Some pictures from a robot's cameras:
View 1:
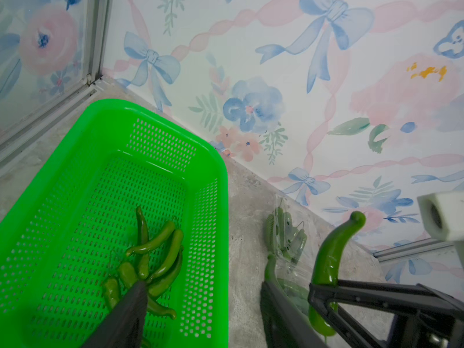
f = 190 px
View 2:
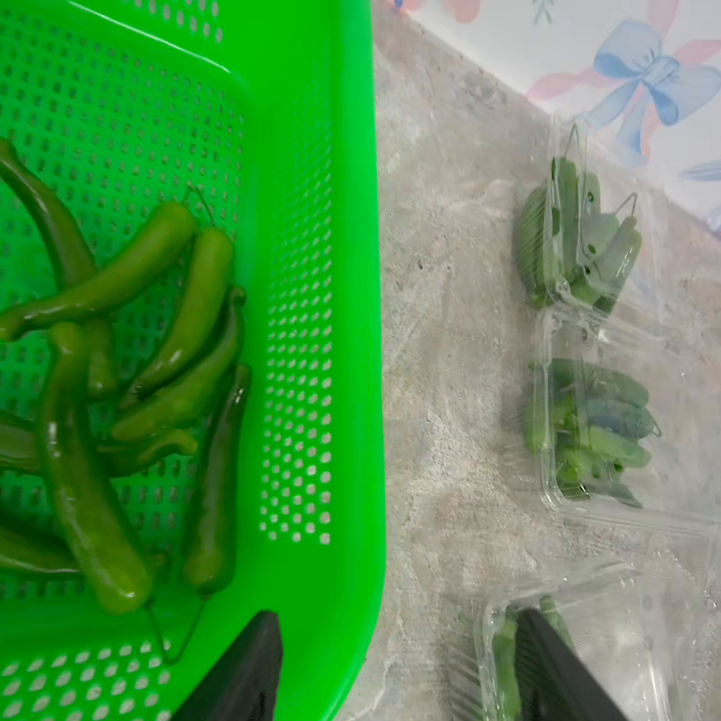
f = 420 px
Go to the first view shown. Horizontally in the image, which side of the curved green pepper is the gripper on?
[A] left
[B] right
B
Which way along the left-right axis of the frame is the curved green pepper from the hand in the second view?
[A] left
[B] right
A
